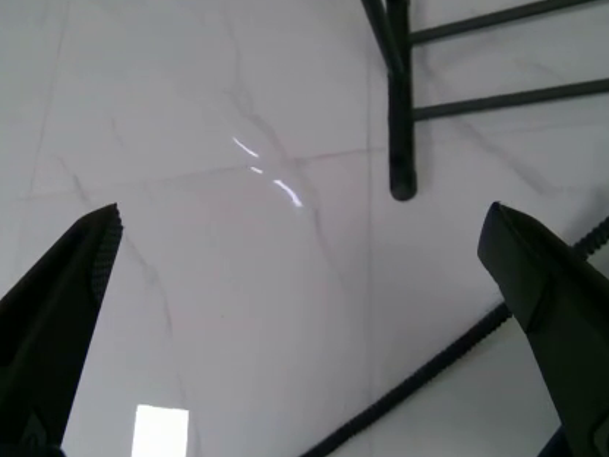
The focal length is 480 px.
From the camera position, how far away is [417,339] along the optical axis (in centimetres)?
70.7

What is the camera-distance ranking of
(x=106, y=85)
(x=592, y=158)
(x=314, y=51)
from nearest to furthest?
(x=592, y=158)
(x=314, y=51)
(x=106, y=85)

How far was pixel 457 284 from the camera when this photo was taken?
71.0 cm

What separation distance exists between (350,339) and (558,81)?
19.40 inches

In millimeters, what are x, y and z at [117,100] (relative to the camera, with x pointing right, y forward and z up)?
(-426, 1050, 291)

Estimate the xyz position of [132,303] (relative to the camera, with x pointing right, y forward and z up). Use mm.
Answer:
(-330, 886, -144)

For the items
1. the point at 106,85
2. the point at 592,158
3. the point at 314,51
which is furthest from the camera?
the point at 106,85

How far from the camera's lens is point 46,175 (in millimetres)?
1061

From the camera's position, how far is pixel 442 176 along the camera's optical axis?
75.9 centimetres

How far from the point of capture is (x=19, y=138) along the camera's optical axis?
1.126 metres

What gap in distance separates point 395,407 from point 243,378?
0.803 ft

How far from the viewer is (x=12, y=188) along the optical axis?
1.087 m

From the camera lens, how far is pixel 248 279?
82.3 centimetres

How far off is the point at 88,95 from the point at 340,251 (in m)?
0.732

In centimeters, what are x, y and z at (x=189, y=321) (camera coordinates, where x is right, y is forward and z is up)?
(-20.7, 83.6, -16.6)

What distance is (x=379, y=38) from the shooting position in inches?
27.22

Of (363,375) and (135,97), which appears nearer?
(363,375)

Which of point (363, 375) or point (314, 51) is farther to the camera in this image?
point (314, 51)

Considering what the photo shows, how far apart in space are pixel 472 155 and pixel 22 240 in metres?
0.941

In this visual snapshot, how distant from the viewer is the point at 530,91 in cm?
74.8

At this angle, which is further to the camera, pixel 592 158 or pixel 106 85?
pixel 106 85

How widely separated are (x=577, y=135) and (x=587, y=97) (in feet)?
0.196

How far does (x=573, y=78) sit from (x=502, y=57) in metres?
0.105
